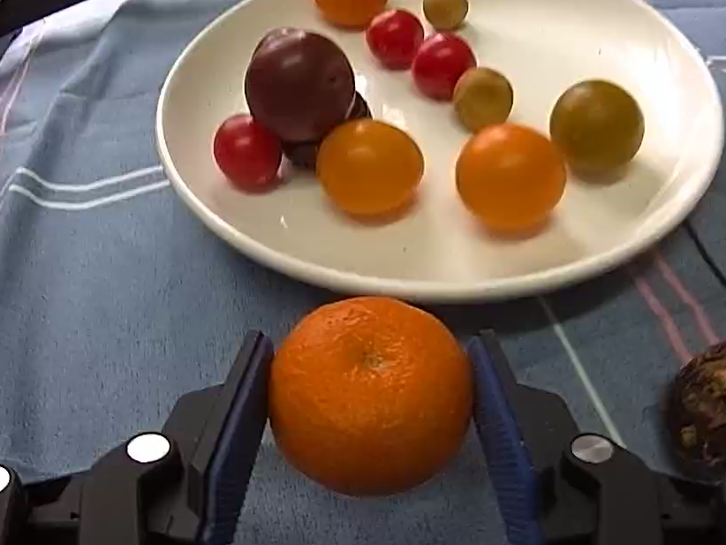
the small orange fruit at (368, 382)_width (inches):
1.6
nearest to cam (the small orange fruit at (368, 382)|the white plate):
small orange fruit
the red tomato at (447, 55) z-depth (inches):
9.4
